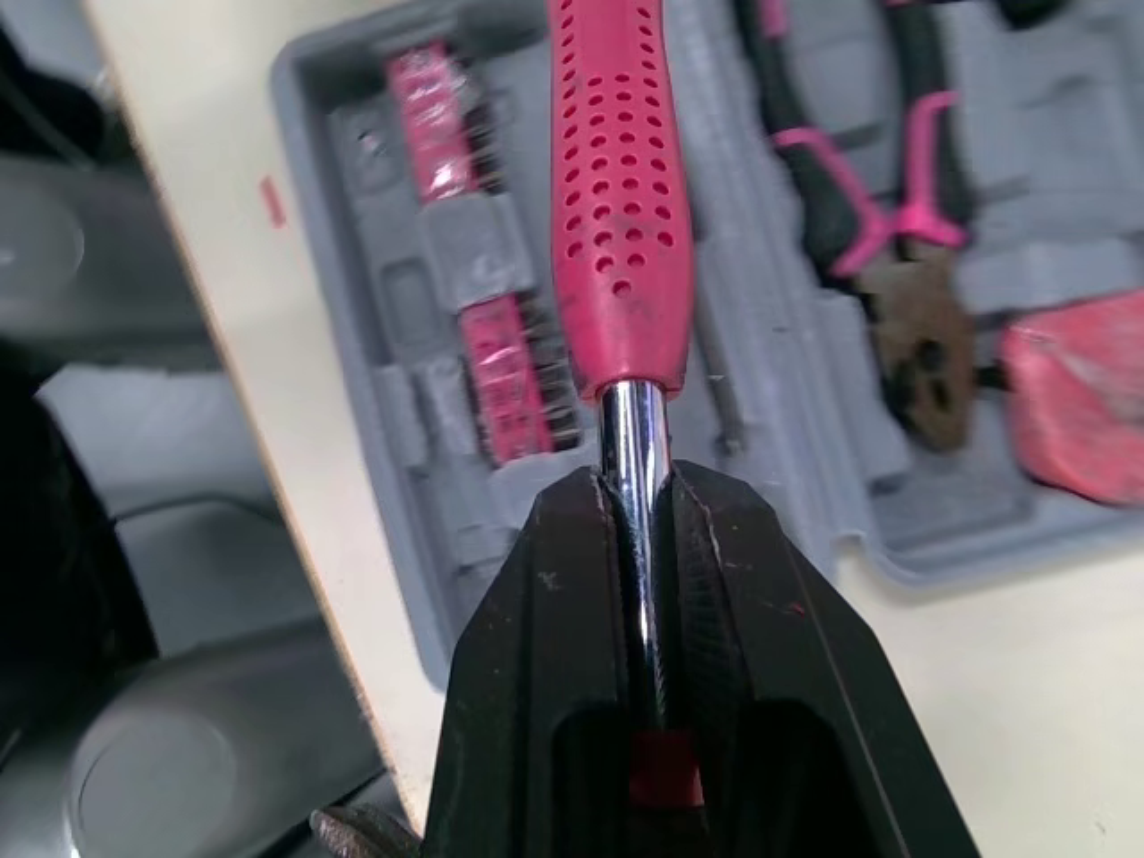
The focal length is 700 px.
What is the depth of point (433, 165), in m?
0.200
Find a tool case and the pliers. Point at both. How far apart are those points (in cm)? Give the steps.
Tool case: at (780, 410), depth ≈ 19.0 cm
Pliers: at (887, 258), depth ≈ 19.0 cm
Offset across the image ≈ 5.1 cm
Depth offset = 19.0 - 19.0 = 0.0 cm
Straight-line distance = √(offset across the image² + depth offset²) = √(5.1² + 0.0²) = 5.1 cm
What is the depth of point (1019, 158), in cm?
19.2
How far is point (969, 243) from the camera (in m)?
0.192
